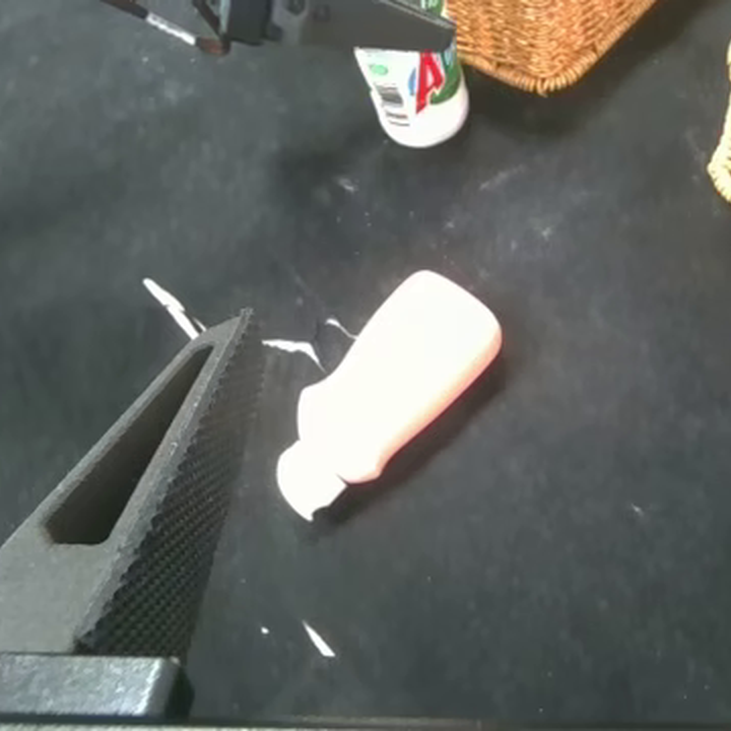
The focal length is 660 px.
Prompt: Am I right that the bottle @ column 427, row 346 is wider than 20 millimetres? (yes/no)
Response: Yes

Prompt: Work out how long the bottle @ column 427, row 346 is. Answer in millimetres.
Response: ~116 millimetres

